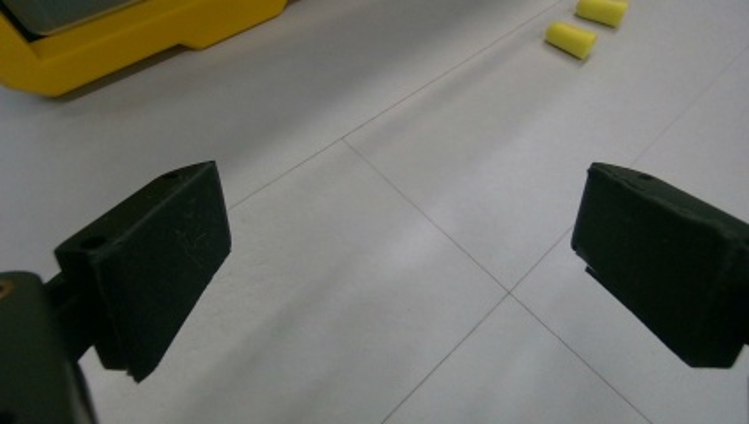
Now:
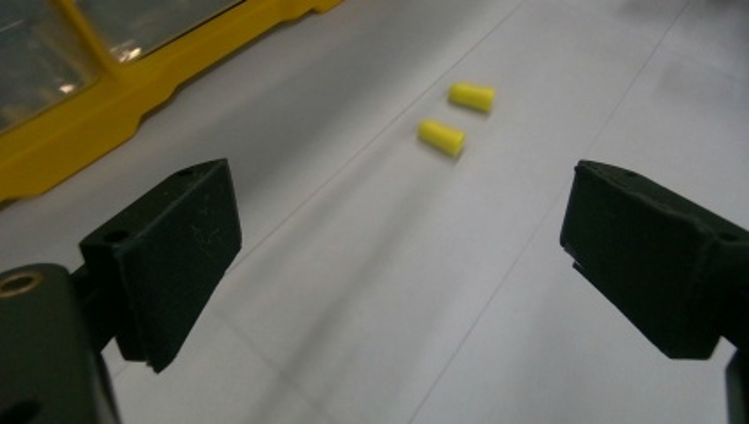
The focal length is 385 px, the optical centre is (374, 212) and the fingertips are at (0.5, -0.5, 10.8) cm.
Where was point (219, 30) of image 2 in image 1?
out of view
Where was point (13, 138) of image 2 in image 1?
out of view
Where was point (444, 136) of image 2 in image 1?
[574, 37]
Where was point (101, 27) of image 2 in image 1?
out of view
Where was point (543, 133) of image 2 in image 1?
[675, 50]
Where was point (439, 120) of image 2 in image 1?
[568, 23]
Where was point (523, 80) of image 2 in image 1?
[654, 5]
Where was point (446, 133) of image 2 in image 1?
[576, 33]
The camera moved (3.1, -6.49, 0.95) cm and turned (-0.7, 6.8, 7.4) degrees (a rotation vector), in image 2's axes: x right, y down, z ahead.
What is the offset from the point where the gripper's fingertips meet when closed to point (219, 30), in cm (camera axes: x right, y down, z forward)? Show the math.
In image 1: out of view, so can't triangulate
Depth ≈ 20.5 cm
Right of the camera = (x - centre x) * depth / focal length = (219 - 374) * 20.5 / 385 = -8.3 cm
Down from the camera = (y - centre y) * depth / focal length = (30 - 212) * 20.5 / 385 = -9.7 cm
From the fingertips = (right, down, depth) - fingertips = (-8.3, -9.7, 20.5) - (0.5, -0.5, 10.8) = (-8.8, -9.2, 9.7) cm
Between the fingers? no
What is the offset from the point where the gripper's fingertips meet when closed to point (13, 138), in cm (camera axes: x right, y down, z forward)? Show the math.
In image 1: out of view, so can't triangulate
Depth ≈ 16.2 cm
Right of the camera ≈ -15.4 cm
Down from the camera ≈ -3.1 cm
From the fingertips = (right, down, depth) - fingertips = (-15.4, -3.1, 16.2) - (0.5, -0.5, 10.8) = (-15.9, -2.6, 5.4) cm
Between the fingers? no
